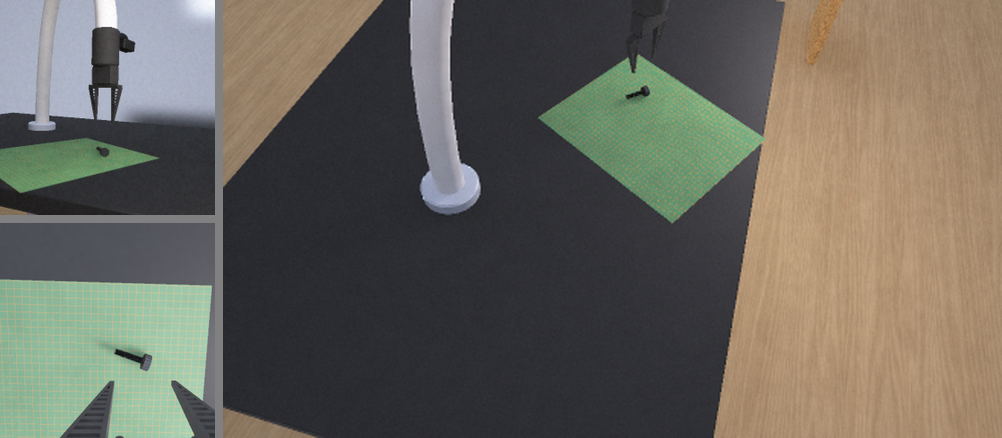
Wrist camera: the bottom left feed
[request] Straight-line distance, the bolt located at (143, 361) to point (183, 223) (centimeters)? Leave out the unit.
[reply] 16.4
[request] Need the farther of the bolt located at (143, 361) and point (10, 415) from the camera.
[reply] point (10, 415)
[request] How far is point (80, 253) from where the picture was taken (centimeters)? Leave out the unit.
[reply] 22.2
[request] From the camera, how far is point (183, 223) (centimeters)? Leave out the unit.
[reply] 20.7
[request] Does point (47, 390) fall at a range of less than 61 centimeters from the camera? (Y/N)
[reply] Y
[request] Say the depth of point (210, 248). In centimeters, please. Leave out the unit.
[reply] 20.9
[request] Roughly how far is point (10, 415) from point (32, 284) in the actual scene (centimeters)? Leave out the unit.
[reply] 16.7
